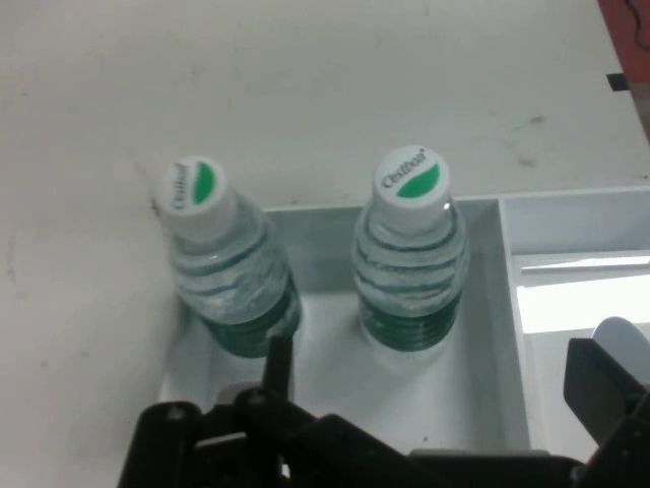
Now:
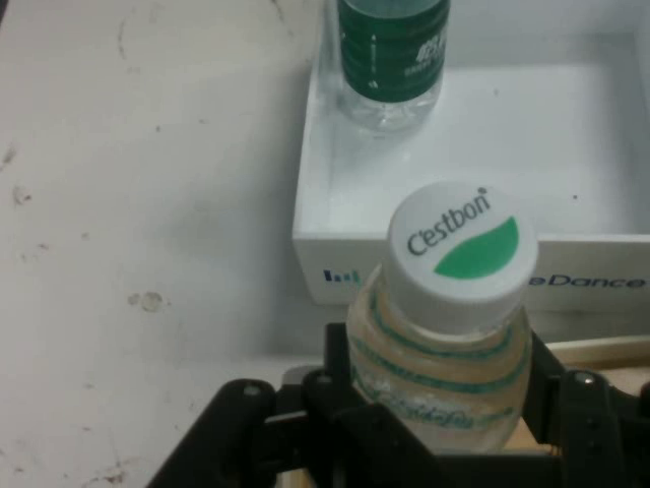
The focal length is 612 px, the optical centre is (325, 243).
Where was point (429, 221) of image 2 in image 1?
moved
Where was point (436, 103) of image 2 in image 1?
[311, 335]
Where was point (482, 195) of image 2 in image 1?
moved
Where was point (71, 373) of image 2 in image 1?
out of view
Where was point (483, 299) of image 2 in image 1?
moved
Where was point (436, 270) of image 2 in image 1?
moved
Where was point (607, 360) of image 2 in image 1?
out of view
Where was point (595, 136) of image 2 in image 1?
[455, 368]
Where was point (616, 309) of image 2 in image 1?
out of view
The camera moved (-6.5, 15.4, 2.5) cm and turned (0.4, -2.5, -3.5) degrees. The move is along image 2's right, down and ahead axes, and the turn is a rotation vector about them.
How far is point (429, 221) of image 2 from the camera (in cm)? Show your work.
Match in image 1: it moved, so can't triangulate
Estimated depth ≈ 13.1 cm
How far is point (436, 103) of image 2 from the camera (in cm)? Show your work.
Match in image 1: (311, 335)
Lens distortion: small
Corrected for the turn = (311, 335) rotated by (-0.4, 2.5, 3.5) degrees = (332, 339)
Disparity in y = 339 - 103 = 236 px
Pixels from centre = 339 - 243 = 96 px
Depth = (focal length × move down - pixels from centre × move ahead) / disparity = (612 × 15.4 - 96 × 2.5) / 236 = (9424.8 - 240) / 236 = 9184.8 / 236 = 38.9 cm
